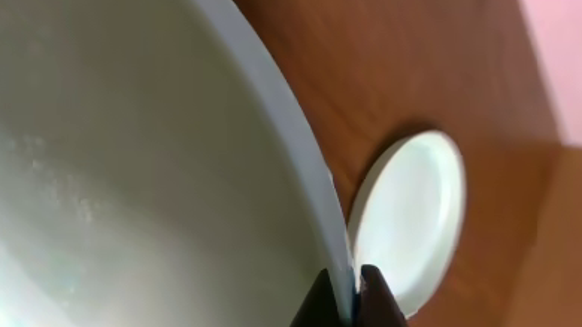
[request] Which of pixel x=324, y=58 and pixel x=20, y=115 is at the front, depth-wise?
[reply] Pixel x=20, y=115
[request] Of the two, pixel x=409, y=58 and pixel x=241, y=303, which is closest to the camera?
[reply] Pixel x=241, y=303
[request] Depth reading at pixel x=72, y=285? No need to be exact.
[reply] Approximately 154 mm
